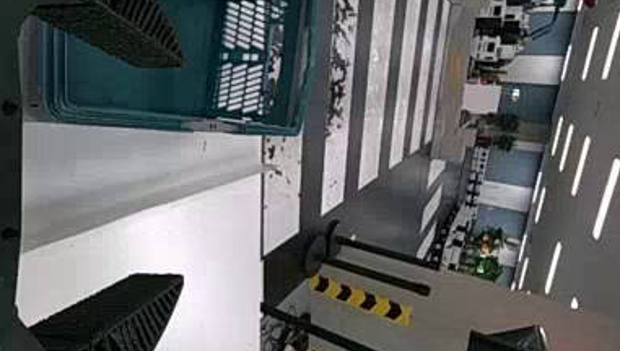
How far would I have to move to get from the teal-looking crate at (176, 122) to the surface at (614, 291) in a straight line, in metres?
about 5.696 metres
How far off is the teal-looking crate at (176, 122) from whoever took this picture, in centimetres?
about 29.1 centimetres
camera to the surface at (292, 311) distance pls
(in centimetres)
about 262.6 centimetres
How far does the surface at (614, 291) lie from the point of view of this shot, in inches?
about 166.5 inches
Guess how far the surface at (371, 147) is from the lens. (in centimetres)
about 347.4 centimetres
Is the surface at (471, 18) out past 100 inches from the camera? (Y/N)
Y
